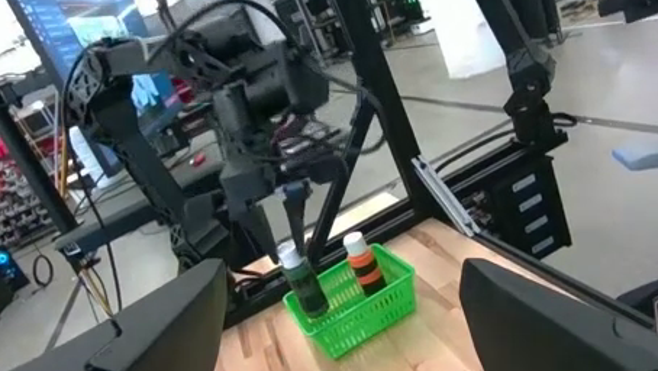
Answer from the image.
1. From the camera's point of view, is the orange-capped bottle @ (364, 273) or pixel (409, 236) farther away?
Pixel (409, 236).
2. Which one is closer up, pixel (455, 138) or pixel (289, 176)?
Pixel (289, 176).
3. Pick the nearer of pixel (592, 239) and pixel (238, 318).
Pixel (238, 318).
4. how far away is pixel (406, 7) from the camera in this shot
Give it in inches.
~207.1 in.
